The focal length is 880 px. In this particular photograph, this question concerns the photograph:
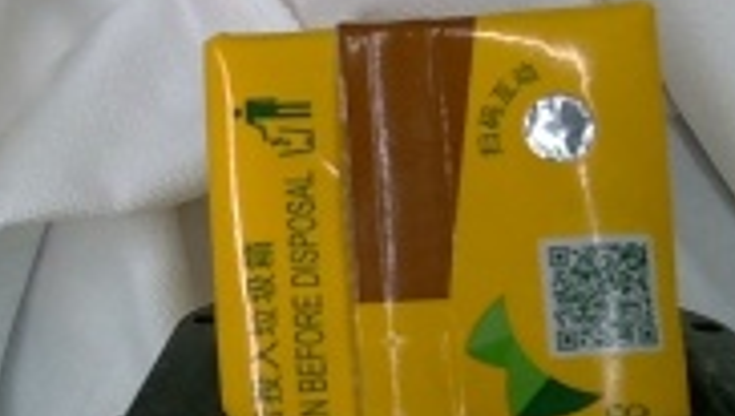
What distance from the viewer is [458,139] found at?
0.236ft

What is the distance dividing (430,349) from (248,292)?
0.015 metres

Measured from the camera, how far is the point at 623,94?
2.86 inches

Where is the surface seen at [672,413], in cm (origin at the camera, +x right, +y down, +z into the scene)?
(2.5, 1.7, 7.1)

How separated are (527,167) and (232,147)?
0.95 inches

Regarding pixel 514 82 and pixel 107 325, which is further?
pixel 107 325

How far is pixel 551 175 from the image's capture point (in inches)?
2.82

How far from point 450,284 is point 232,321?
0.059 feet

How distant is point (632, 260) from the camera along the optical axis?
0.235ft

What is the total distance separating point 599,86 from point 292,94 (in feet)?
0.082

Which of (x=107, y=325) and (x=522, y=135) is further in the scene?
(x=107, y=325)

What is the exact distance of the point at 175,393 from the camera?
0.075 meters

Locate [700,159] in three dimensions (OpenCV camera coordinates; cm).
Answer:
(7.3, -1.0, 19.6)

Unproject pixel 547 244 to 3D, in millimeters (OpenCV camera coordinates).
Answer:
(14, 3, 71)

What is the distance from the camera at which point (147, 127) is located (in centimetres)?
15.2

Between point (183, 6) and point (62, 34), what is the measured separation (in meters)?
0.023

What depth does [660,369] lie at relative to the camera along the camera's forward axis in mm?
71

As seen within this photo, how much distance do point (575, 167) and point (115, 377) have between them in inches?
4.24

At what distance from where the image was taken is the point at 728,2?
0.169 metres

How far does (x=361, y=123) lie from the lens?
73 mm
